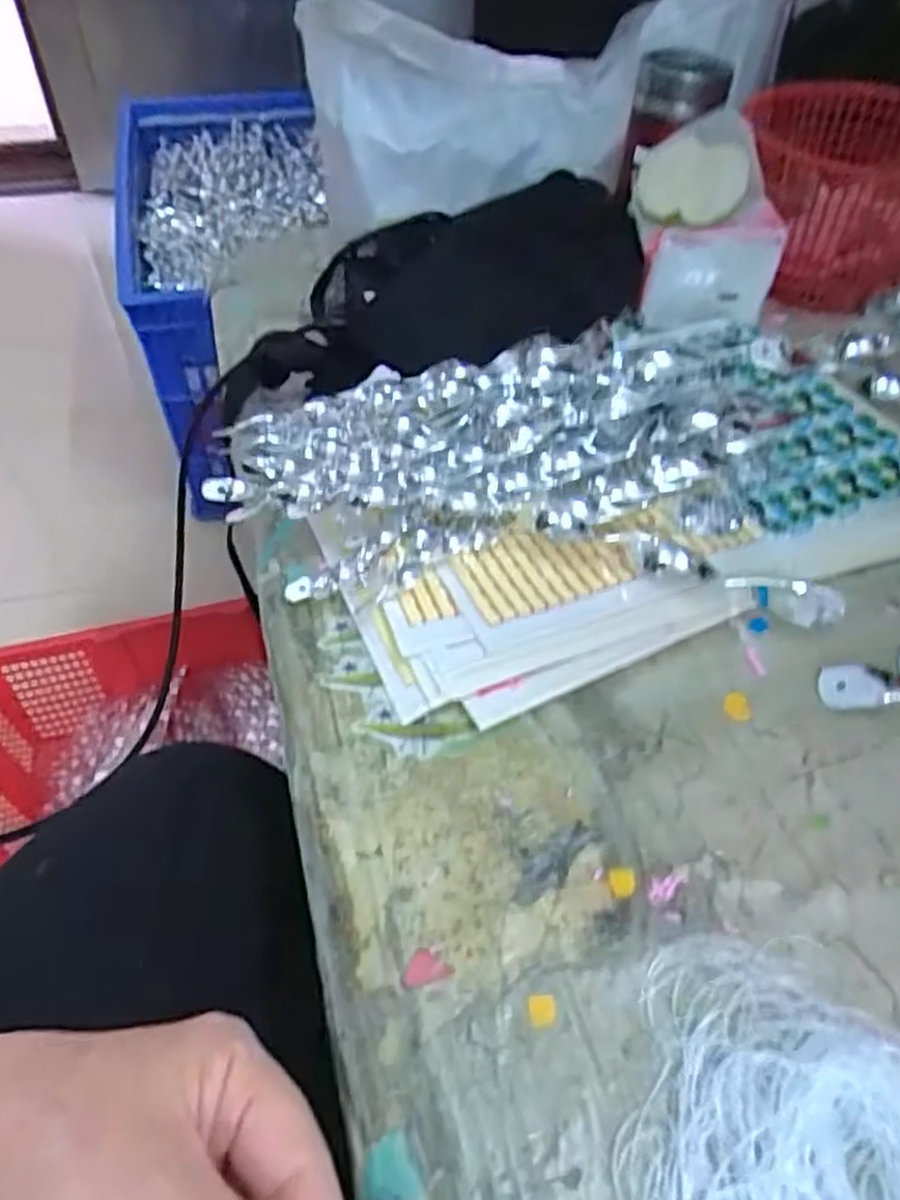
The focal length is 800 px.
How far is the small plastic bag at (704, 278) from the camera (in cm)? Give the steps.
Endpoints: (646, 276), (774, 276)
Physical size: about 9.5 cm
Size in the image = 774 - 646 = 128 px
Distance from the camera = focal length * physical size / size in the image = 800 * 9.5 / 128 = 59.4 cm
